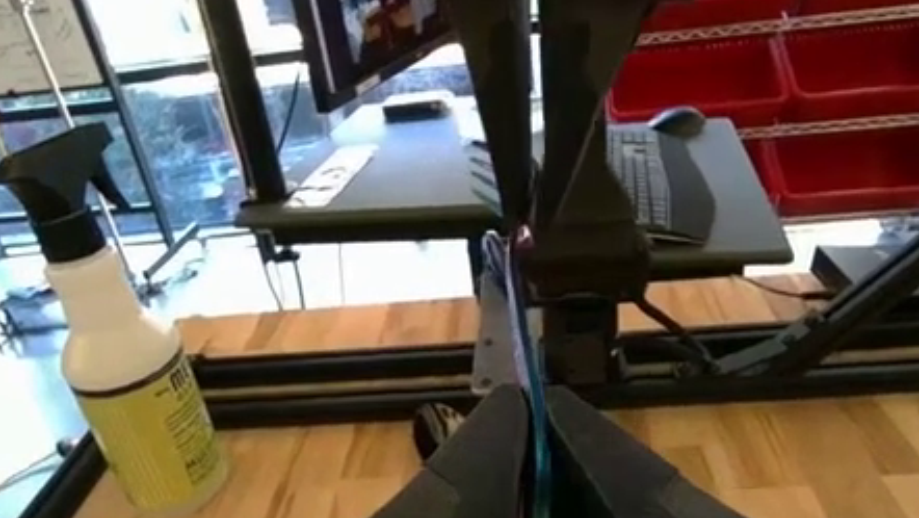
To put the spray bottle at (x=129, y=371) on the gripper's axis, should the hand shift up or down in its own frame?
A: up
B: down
B
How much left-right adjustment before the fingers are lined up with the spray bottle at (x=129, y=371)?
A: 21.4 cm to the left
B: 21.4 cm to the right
A
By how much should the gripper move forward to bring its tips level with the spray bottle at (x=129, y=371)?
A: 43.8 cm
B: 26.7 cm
B
